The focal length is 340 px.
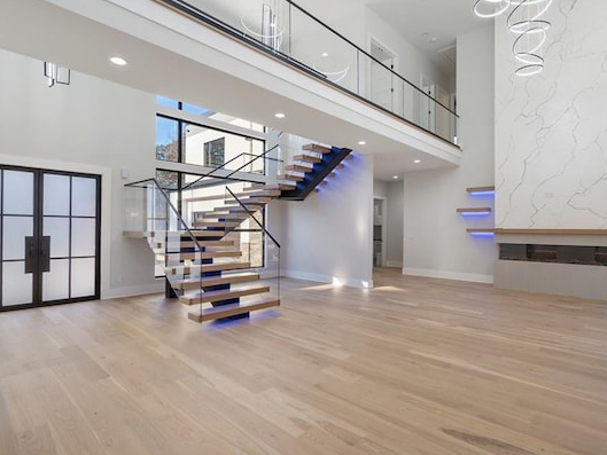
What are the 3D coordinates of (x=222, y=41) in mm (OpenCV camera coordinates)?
(-903, -2089, 3903)

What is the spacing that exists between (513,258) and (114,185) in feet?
28.7

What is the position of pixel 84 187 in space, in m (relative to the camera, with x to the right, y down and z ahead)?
(-4.20, -0.78, 6.92)

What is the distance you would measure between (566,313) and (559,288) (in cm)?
186

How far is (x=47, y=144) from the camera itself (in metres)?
6.37

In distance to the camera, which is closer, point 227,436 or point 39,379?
point 227,436

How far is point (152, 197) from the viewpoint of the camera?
272 inches

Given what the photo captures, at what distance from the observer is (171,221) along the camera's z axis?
6321 mm

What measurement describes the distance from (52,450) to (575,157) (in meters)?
8.89

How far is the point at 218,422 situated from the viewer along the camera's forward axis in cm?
249

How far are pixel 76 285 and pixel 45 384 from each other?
411 centimetres

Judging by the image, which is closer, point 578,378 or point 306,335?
point 578,378

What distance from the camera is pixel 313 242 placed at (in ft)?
30.5

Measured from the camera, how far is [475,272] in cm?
871

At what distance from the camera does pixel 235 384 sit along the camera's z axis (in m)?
3.09

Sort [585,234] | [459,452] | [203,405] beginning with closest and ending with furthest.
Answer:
1. [459,452]
2. [203,405]
3. [585,234]

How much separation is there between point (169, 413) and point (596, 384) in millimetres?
3598

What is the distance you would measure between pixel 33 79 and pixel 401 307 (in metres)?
7.47

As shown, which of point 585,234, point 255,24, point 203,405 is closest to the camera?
point 203,405

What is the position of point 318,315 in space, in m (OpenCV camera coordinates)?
(0.25, 1.40, 5.45)

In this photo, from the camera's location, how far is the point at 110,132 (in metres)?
7.09

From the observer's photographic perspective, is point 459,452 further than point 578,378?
No

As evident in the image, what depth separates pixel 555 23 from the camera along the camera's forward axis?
690 centimetres
